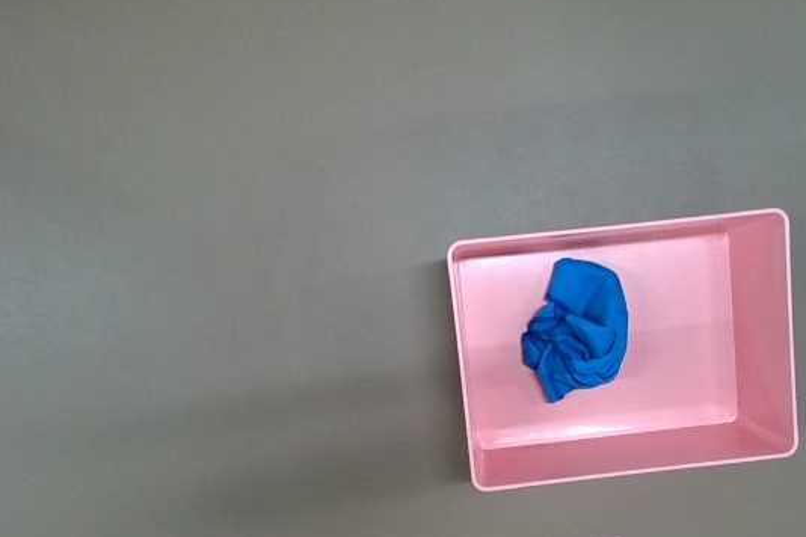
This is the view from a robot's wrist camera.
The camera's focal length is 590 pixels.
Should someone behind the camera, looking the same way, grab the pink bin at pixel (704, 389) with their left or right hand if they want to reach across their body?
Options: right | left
left
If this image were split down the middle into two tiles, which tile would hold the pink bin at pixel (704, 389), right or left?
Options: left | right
right
